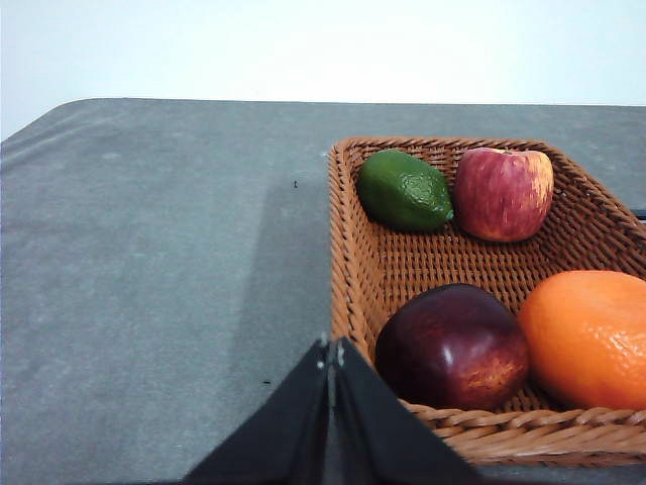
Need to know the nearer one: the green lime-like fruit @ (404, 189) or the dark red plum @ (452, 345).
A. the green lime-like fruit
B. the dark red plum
B. the dark red plum
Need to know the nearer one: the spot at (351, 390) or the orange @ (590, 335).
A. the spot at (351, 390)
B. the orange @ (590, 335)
A. the spot at (351, 390)
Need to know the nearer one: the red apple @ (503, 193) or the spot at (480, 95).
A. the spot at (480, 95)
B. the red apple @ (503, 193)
B. the red apple @ (503, 193)
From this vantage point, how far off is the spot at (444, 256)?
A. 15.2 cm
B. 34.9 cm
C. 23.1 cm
B. 34.9 cm
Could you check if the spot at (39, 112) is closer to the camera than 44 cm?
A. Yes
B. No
B. No
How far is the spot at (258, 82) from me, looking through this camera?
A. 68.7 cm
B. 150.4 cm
A. 68.7 cm
